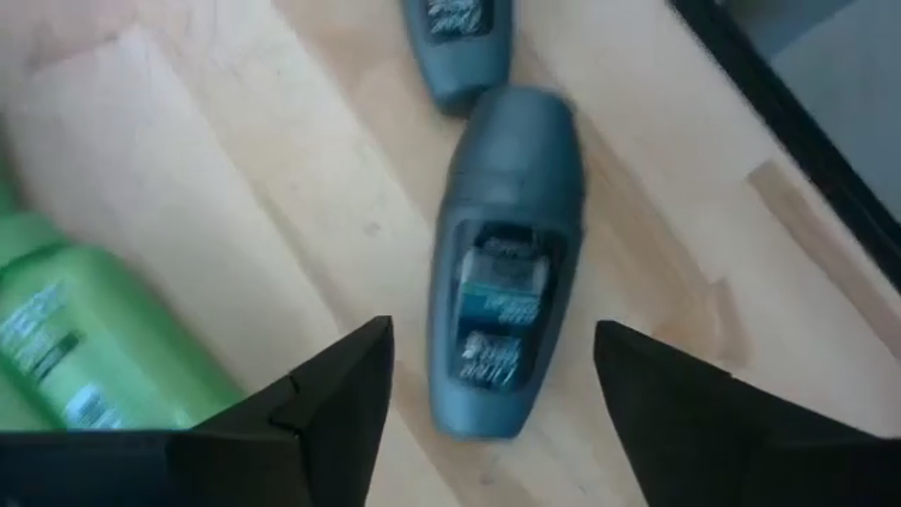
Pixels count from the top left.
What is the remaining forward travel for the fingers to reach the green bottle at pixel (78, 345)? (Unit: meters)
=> 0.018 meters
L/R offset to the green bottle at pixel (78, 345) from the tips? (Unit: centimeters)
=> 12.0 centimeters to the left
